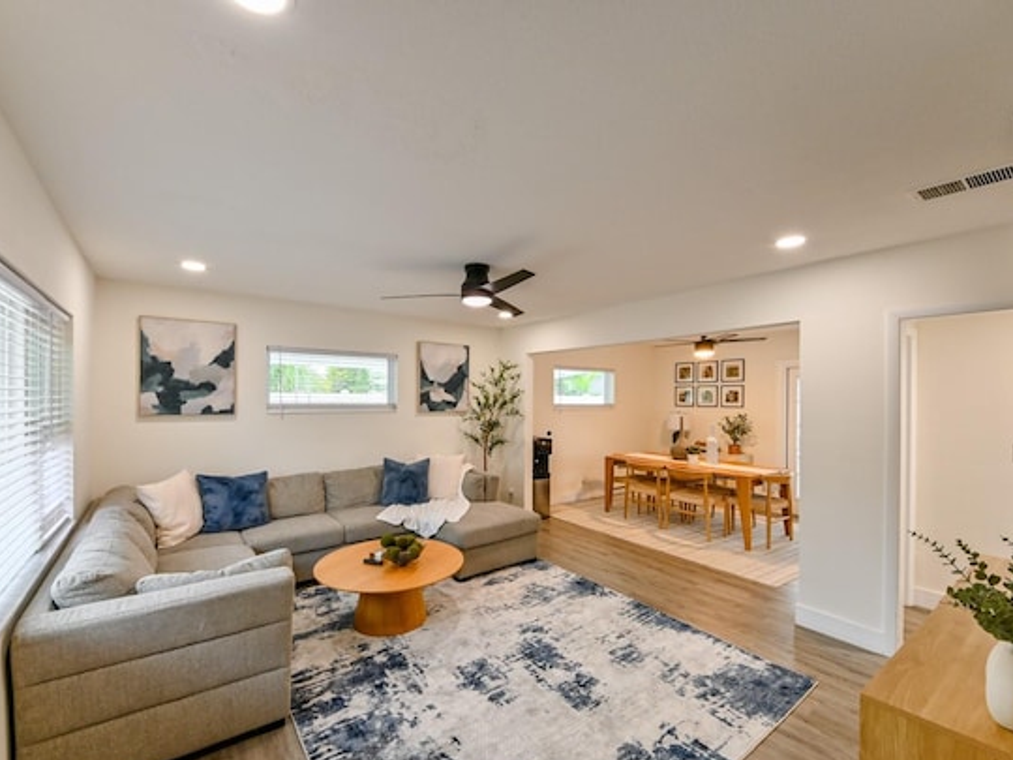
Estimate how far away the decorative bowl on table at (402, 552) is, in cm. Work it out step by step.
Endpoints: (380, 546), (424, 546)
Real size ≈ 29.0 cm
Size in the image = 424 − 380 = 44 px
Focal length ≈ 470 px
Distance from the camera = focal length × real size / size in the image = 470 × 29.0 / 44 = 309.8 cm
